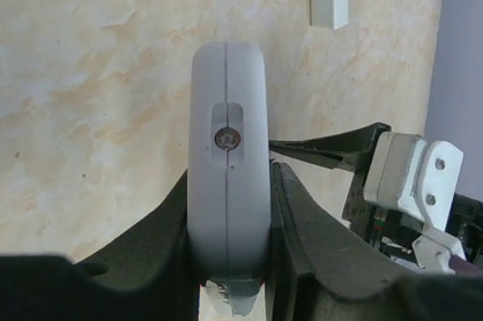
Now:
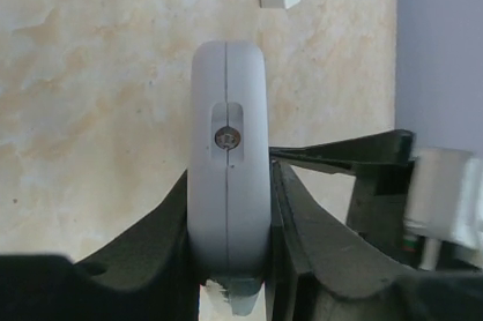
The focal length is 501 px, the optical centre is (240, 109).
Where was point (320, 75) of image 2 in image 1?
[357, 94]
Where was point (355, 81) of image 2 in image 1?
[389, 103]
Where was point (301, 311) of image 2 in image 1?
on the gripper
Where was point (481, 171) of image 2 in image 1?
moved
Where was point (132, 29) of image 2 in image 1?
[197, 35]
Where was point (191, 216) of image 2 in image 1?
on the gripper
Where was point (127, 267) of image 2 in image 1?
on the gripper
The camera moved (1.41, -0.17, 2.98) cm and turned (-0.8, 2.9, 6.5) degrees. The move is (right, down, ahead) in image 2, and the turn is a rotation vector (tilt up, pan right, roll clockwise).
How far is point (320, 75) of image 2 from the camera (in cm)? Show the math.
In image 1: (357, 94)
Lens distortion: small
Without the rotation = (357, 94) rotated by (0.8, -2.9, -6.5) degrees = (328, 76)
Shift in x = 328 - 320 = 8 px, too small to triangulate
Depth by eye ≈ 54.7 cm
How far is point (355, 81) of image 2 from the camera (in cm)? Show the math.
In image 1: (389, 103)
Lens distortion: small
Without the rotation = (389, 103) rotated by (0.8, -2.9, -6.5) degrees = (360, 81)
Shift in x = 360 - 355 = 5 px, too small to triangulate
Depth by eye ≈ 64.1 cm
